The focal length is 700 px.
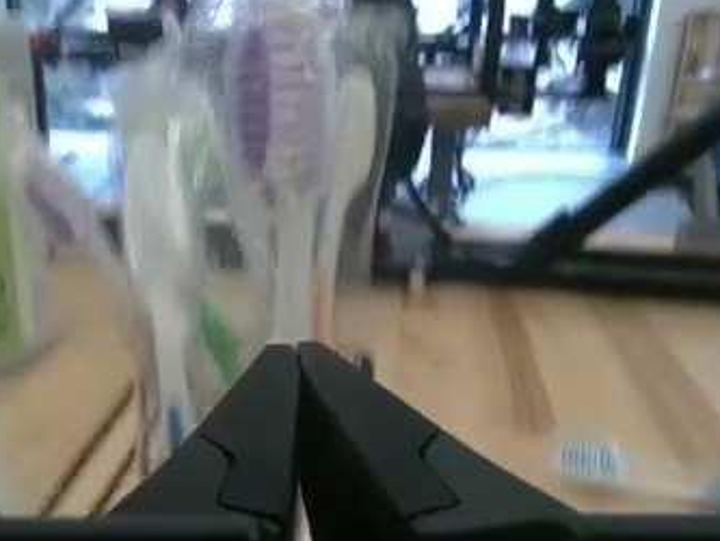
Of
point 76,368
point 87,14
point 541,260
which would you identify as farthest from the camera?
point 87,14

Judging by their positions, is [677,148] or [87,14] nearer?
[677,148]

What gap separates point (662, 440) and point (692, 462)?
20 mm

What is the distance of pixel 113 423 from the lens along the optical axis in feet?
1.212

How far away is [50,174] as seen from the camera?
0.579ft

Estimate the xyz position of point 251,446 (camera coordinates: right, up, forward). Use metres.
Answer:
(-0.011, -0.018, 0.070)

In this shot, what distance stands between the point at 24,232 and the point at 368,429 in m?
0.384

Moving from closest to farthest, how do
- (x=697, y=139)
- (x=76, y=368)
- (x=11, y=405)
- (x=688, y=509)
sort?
(x=688, y=509)
(x=11, y=405)
(x=76, y=368)
(x=697, y=139)

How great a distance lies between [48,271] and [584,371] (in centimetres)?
34.8

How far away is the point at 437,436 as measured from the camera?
0.251 ft

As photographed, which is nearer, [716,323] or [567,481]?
[567,481]

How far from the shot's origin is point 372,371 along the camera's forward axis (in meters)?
0.453

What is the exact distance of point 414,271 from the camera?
586mm

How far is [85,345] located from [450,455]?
1.399 feet

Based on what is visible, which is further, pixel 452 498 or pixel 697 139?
pixel 697 139

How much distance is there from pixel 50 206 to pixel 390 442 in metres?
0.138

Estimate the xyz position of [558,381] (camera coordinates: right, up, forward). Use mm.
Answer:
(117, -67, 452)

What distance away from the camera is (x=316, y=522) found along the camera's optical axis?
3.54 inches

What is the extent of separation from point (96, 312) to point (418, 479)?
48.0 centimetres

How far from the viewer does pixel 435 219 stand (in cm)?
61.3

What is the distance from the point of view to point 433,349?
486 millimetres

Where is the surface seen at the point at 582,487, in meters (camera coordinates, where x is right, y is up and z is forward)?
(0.102, -0.102, 0.356)

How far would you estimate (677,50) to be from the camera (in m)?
3.949
